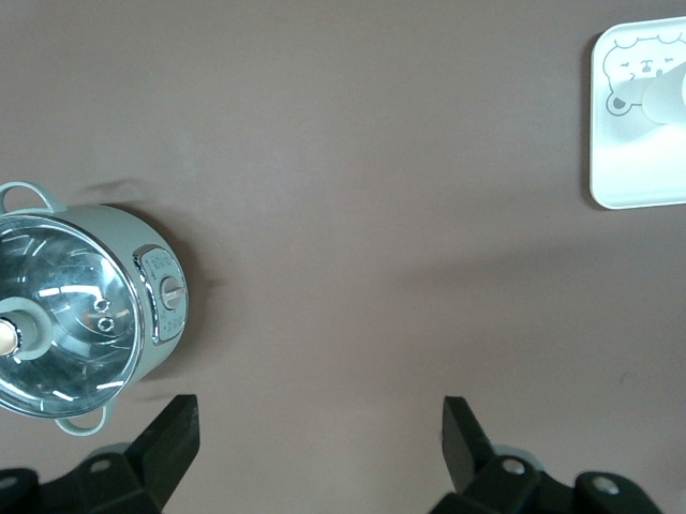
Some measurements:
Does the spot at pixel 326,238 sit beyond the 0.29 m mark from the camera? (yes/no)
yes
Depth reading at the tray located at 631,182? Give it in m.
0.530
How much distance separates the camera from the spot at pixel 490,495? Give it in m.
0.096
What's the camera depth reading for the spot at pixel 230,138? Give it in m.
0.551
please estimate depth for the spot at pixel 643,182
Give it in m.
0.530
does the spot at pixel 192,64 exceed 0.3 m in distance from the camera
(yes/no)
yes
